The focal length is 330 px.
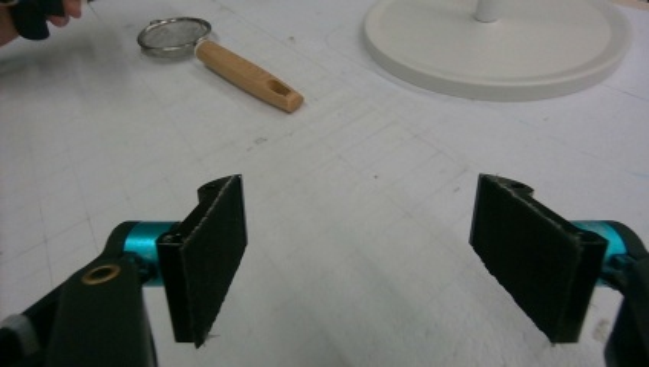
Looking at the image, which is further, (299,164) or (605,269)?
(299,164)

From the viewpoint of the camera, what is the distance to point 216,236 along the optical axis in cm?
8.2

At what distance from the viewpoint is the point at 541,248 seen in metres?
0.076

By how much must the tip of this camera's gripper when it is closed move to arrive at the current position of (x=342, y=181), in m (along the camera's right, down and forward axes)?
(0.002, -0.008, 0.083)

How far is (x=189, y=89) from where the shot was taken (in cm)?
27.8

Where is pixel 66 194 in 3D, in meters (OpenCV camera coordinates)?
(-0.164, 0.008, 0.210)

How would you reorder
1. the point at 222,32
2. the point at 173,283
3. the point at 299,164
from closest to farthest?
the point at 173,283, the point at 299,164, the point at 222,32

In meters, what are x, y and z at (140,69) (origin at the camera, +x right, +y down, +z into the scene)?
(-0.172, -0.107, 0.310)

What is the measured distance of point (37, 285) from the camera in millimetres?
169

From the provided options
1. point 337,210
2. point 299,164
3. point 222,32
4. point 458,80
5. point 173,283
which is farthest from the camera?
point 222,32

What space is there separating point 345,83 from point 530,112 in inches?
5.15

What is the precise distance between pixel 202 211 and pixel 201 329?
2.6 cm

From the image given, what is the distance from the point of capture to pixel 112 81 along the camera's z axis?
0.299m

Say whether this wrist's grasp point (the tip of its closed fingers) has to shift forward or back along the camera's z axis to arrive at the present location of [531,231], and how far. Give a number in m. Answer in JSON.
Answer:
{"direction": "back", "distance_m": 0.034}

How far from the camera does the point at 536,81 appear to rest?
21.9 cm

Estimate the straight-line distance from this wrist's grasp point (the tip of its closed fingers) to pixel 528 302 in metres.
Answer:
0.057

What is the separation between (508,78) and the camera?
0.735ft

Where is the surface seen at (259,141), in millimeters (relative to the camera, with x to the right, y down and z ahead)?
(-44, -28, 225)

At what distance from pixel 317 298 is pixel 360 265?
0.084 ft

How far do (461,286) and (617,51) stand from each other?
8.58 inches

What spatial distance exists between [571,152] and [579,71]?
7.1 centimetres

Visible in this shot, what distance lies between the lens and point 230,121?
0.243 metres

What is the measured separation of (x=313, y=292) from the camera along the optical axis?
152 mm

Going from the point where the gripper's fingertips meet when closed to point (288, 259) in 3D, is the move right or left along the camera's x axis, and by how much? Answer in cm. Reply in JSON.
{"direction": "left", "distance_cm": 2.6}

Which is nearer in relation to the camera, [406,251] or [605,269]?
[605,269]

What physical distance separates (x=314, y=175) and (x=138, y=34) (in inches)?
10.93
